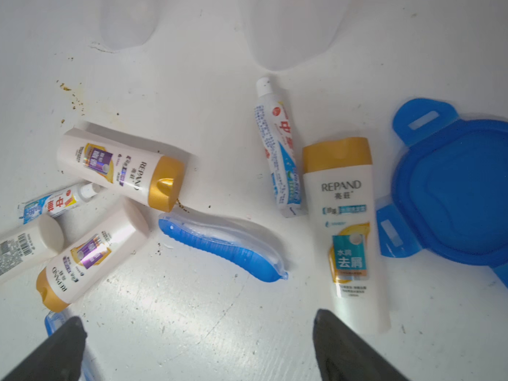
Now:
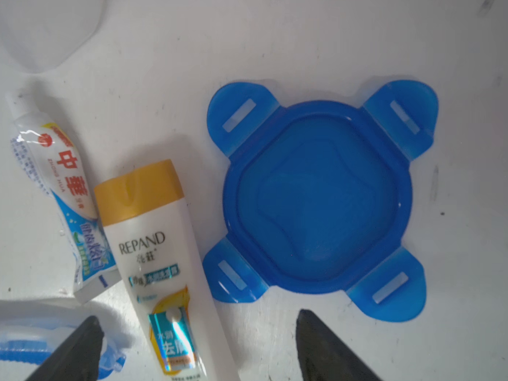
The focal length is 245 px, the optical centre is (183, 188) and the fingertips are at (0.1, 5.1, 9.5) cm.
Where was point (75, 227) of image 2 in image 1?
[289, 168]
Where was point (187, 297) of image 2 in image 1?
[368, 229]
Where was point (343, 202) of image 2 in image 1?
[503, 197]
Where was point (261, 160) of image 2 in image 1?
[436, 154]
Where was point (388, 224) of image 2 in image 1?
out of view
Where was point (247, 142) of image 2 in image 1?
[427, 139]
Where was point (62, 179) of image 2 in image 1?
[284, 137]
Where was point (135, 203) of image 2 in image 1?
[343, 158]
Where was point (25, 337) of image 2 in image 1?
[224, 237]
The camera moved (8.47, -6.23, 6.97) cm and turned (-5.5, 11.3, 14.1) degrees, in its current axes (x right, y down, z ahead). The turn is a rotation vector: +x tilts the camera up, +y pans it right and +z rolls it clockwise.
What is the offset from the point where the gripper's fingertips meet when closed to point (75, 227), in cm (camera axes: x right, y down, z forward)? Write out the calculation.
In image 1: (289, 168)
Lens distortion: small
With the camera's turn undone = (289, 168) rotated by (5.5, -11.3, -14.1) degrees = (227, 128)
Disparity in x = 227 - 75 = 152 px
Pixels from centre = 227 - 183 = 44 px
Depth = (focal length · move right - pixels from centre · move ahead) / disparity = (245 · 8.47 - 44 · 6.97) / 152 = (2075.15 - 306.68) / 152 = 1768.47 / 152 = 11.6 cm
Right of the camera = (x - centre x) · depth / focal length = (75 - 183) · 11.6 / 245 = -5.1 cm
Down from the camera = (y - centre y) · depth / focal length = (227 - 188) · 11.6 / 245 = 1.8 cm
From the fingertips = (right, down, depth) - fingertips = (-5.1, 1.8, 11.6) - (0.1, 5.1, 9.5) = (-5.2, -3.3, 2.1) cm
Between the fingers? no
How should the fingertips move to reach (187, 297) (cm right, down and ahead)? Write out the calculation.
In image 1: (368, 229)
Lens distortion: small
With the camera's turn undone = (368, 229) rotated by (5.5, -11.3, -14.1) degrees = (302, 167)
Disparity in y = 167 - 297 = -130 px
Pixels from centre = 167 - 188 = -21 px
Depth = (focal length · move down - pixels from centre · move ahead) / disparity = (245 · (-6.23) - (-21) · 6.97) / (-130) = (-1526.35 - (-146.37)) / (-130) = -1379.98 / (-130) = 10.6 cm
Right of the camera ≈ 0.1 cm
Down from the camera ≈ 4.4 cm
From the fingertips = (right, down, depth) - fingertips = (0.1, 4.4, 10.6) - (0.1, 5.1, 9.5) = (0.0, -0.7, 1.1) cm
Between the fingers? maybe
